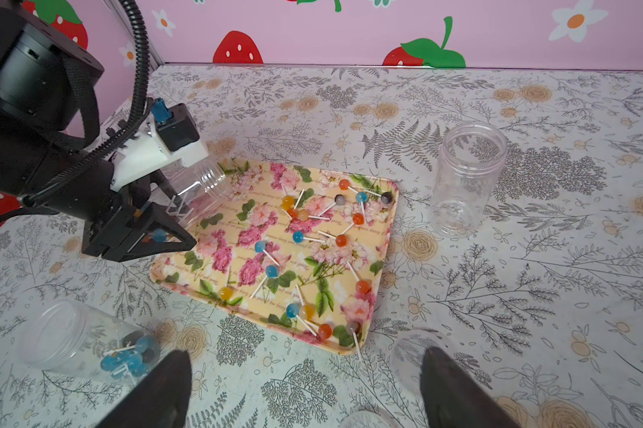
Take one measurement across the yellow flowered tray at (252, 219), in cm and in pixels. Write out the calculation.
Physical span ≈ 21.4 cm
Edges: (252, 321), (303, 167)
Span in pixels = sqrt((303 - 252)^2 + (321 - 167)^2) = 162 px
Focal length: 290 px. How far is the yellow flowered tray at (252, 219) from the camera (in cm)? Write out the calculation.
Depth = focal length * physical span / span in pixels = 290 * 21.4 / 162 = 38.3 cm
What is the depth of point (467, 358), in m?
0.273
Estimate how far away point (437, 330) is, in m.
0.291
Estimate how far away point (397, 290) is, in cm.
32.2
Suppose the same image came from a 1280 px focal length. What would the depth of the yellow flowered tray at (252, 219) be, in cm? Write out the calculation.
Depth = focal length * physical span / span in pixels = 1280 * 21.4 / 162 = 169.1 cm
